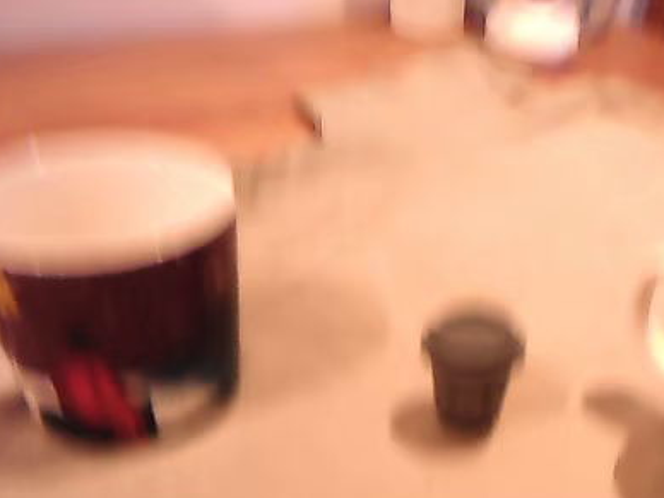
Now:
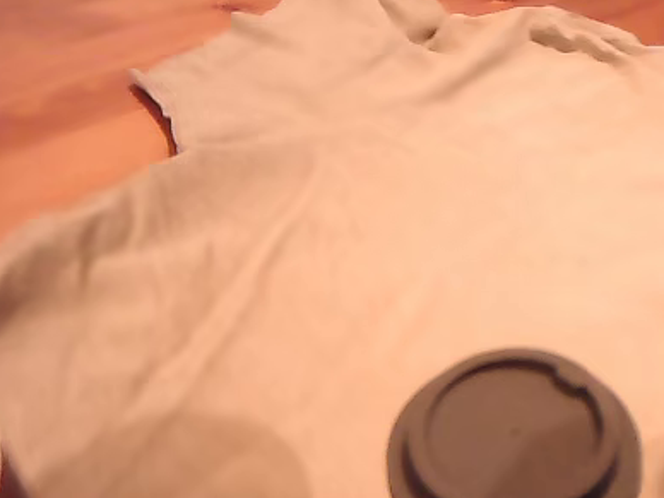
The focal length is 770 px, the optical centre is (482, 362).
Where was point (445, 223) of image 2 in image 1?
[509, 201]
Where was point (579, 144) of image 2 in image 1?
[618, 169]
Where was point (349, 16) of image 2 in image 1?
[457, 80]
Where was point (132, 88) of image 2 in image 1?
[295, 102]
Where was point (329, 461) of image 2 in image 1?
[405, 310]
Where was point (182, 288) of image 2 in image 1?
[316, 213]
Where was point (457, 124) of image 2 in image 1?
[528, 149]
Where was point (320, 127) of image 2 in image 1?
[426, 140]
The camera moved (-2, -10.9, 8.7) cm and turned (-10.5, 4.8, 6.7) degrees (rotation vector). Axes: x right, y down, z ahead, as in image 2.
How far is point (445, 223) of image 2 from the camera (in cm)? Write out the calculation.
Match in image 1: (509, 201)
Lens distortion: small
With the camera's turn undone = (509, 201) rotated by (10.5, -4.8, -6.7) degrees = (415, 48)
Parallax in y = 48 - 223 = -175 px
Pixels from centre = 48 - 362 = -314 px
Depth = (focal length * move down - pixels from centre * move ahead) / parallax = (770 * (-10.9) - (-314) * 8.7) / (-175) = (-8393 - (-2731.8)) / (-175) = -5661.2 / (-175) = 32.3 cm
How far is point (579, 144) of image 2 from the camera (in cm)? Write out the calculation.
Match in image 1: (618, 169)
Lens distortion: small
With the camera's turn undone = (618, 169) rotated by (10.5, -4.8, -6.7) degrees = (526, 1)
Parallax in y = 1 - 144 = -143 px
Pixels from centre = 1 - 362 = -361 px
Depth = (focal length * move down - pixels from centre * move ahead) / parallax = (770 * (-10.9) - (-361) * 8.7) / (-143) = (-8393 - (-3140.7)) / (-143) = -5252.3 / (-143) = 36.7 cm
